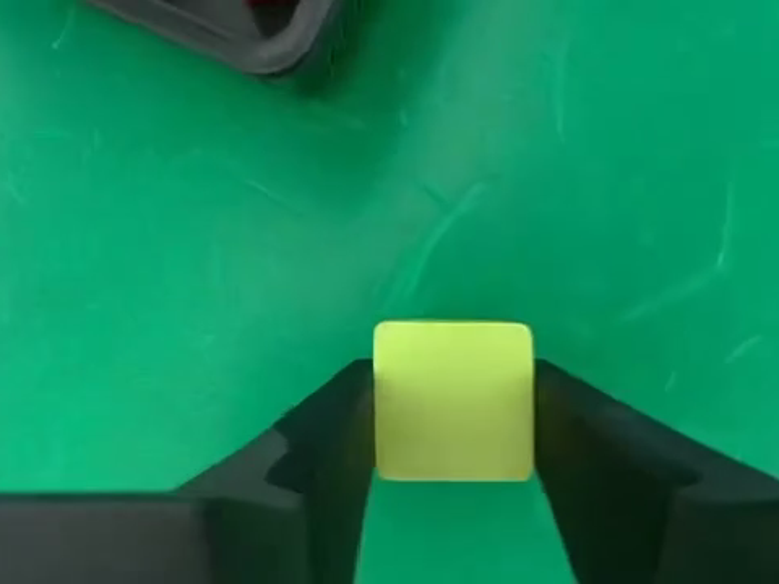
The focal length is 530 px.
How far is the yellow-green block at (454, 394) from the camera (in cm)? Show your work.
Real size ~ 3.1 cm
Endpoints: (454, 322), (454, 480)
Apparent size = 480 - 322 = 158 px
Depth = focal length * real size / apparent size = 530 * 3.1 / 158 = 10.4 cm
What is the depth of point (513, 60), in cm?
13.2
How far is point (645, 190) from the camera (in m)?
0.13
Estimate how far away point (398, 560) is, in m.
0.13
